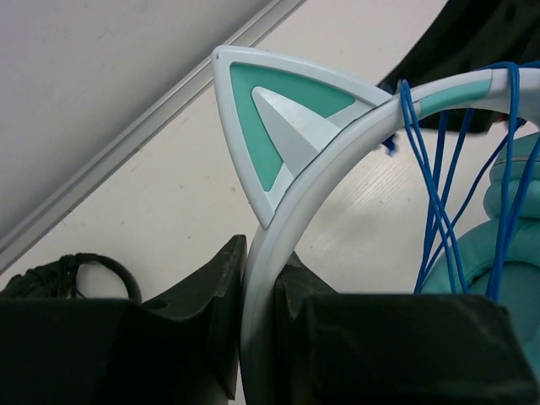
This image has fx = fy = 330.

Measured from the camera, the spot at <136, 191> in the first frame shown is 515mm away.
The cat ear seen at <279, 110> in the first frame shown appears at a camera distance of 94mm.
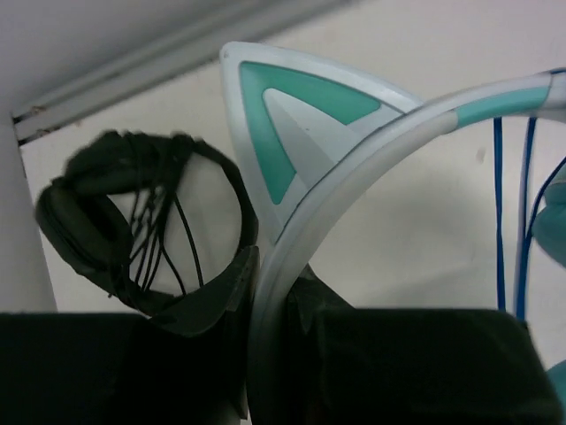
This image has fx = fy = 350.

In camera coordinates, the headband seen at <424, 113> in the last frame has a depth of 88mm.
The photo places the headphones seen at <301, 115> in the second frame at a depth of 95mm.
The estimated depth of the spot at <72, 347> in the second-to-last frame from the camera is 31mm.
